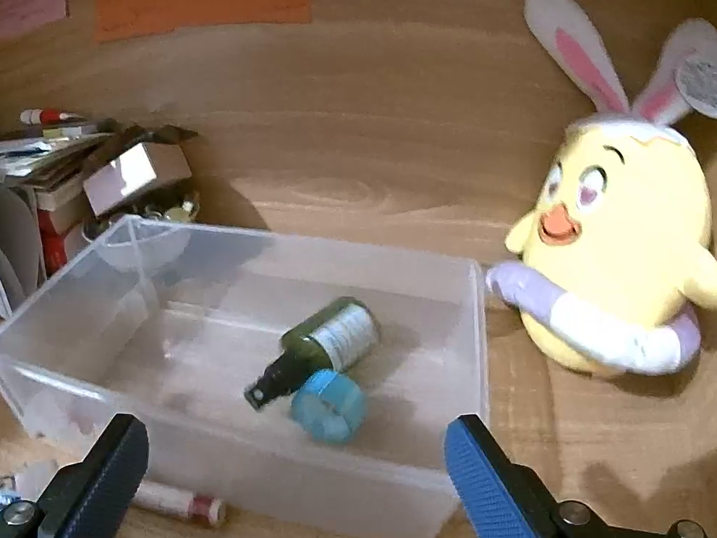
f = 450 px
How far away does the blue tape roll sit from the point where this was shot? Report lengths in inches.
The blue tape roll sits about 9.1 inches away.

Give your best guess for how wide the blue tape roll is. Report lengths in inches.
About 1.5 inches, judging by the image.

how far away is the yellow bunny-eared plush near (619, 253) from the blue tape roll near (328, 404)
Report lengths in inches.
Around 7.4 inches.

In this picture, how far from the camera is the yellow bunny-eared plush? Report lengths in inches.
It's 8.1 inches away.

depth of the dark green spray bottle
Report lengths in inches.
The dark green spray bottle sits about 10.3 inches away.

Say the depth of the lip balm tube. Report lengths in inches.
I'd estimate 8.1 inches.

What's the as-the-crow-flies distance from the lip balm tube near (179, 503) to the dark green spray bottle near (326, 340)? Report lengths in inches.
~4.9 inches

